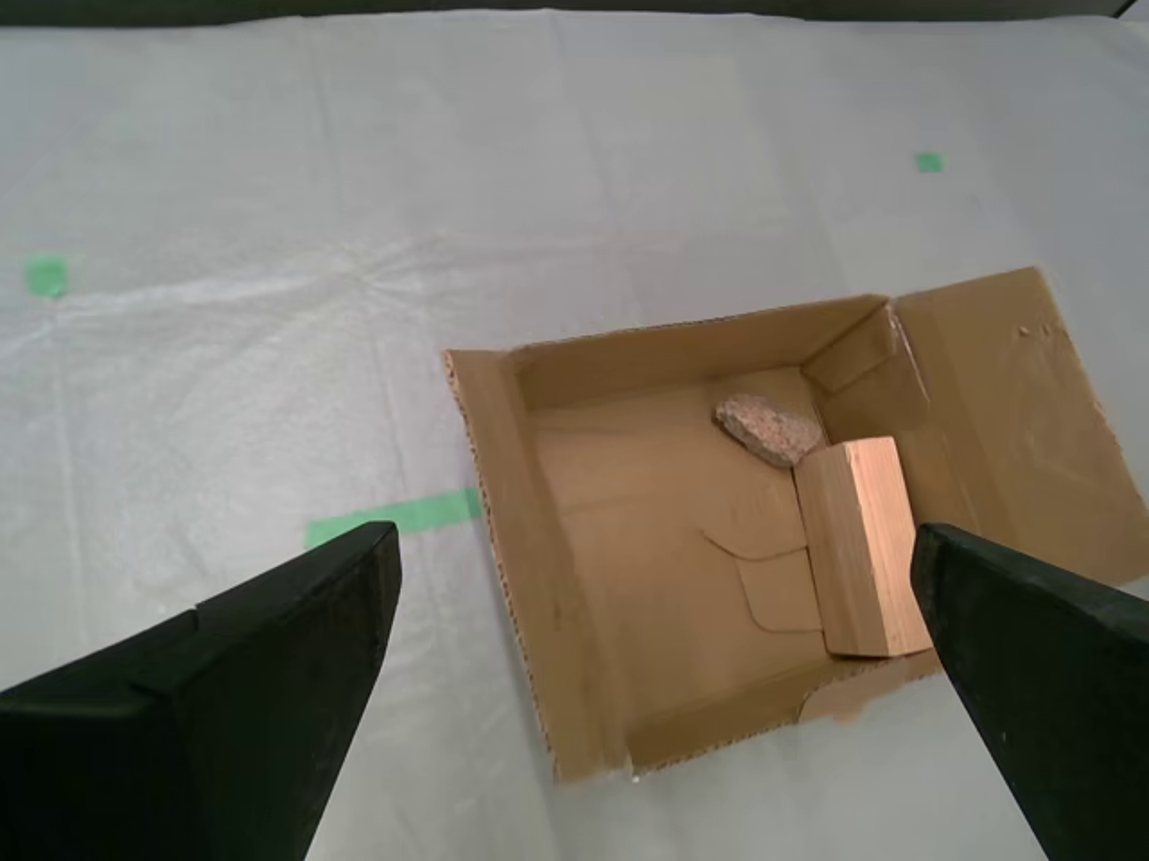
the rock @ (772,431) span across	3.2 centimeters
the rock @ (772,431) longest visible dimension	6.4 centimeters
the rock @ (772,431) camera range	45.1 centimeters
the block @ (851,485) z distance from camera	41.0 centimeters
